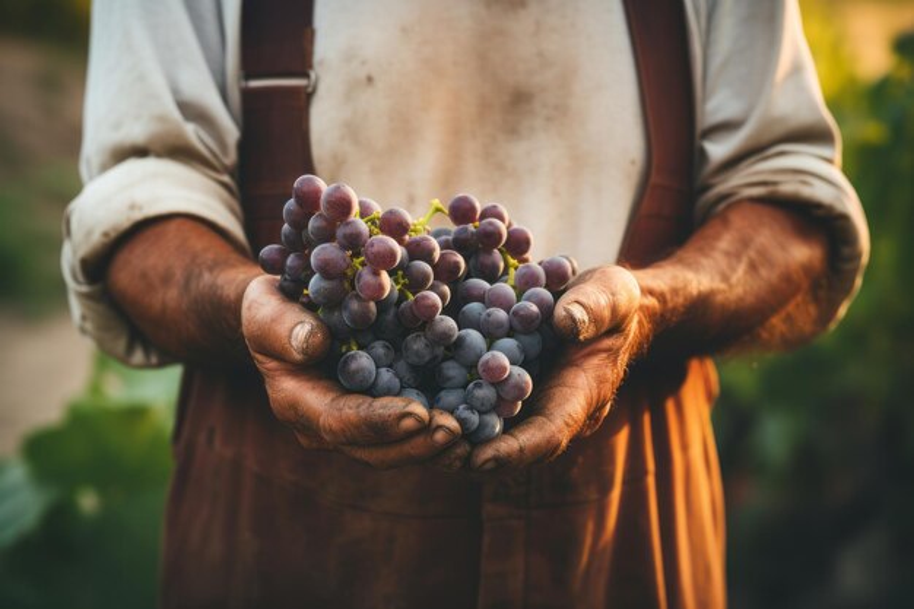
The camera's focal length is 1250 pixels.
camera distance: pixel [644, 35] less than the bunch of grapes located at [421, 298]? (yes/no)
no

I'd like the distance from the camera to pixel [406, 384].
~68 cm

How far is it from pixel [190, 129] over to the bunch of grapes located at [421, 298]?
~27 cm

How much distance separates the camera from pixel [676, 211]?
~91 cm

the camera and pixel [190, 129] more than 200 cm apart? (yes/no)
no

